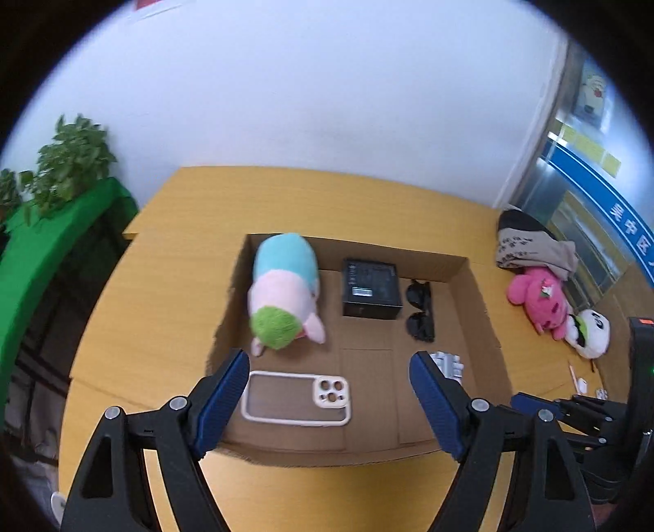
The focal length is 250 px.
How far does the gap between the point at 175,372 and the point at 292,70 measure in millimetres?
814

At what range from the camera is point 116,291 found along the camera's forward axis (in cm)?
39.8

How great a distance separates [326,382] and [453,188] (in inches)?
34.00

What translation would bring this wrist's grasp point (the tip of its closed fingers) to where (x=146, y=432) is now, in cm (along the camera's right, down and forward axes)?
(-6.0, 1.5, -7.4)

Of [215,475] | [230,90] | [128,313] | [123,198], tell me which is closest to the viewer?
[215,475]

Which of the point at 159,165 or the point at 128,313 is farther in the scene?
the point at 159,165

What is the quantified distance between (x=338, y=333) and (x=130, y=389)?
0.371m

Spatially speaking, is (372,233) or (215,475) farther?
(372,233)

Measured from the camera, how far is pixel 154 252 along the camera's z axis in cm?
48.3

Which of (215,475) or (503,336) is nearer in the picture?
(215,475)

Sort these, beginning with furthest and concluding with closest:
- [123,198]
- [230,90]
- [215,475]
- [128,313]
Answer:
[123,198] > [230,90] > [128,313] > [215,475]

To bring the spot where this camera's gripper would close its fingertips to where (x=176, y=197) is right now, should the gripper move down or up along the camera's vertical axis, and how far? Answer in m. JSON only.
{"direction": "up", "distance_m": 0.293}

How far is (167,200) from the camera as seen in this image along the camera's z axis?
24.53 inches

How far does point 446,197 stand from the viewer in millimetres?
857

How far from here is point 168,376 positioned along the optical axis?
1.058 ft

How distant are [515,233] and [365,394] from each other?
2.267 feet

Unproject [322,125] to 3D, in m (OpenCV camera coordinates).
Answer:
(-0.013, -0.499, 0.693)

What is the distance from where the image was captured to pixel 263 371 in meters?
0.349

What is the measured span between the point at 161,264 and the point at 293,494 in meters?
0.500

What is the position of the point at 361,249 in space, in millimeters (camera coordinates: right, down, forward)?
(62, -59, 451)

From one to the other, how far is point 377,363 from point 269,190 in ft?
1.853

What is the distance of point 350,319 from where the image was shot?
42.9 centimetres

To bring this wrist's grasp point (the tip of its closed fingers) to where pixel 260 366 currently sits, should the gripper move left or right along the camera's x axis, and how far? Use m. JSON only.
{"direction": "left", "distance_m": 0.098}

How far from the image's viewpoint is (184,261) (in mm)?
480

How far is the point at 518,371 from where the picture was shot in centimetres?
40.5

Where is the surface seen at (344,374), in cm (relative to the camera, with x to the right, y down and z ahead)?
(2.7, 14.1, 36.6)

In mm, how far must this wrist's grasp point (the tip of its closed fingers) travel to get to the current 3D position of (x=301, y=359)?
257
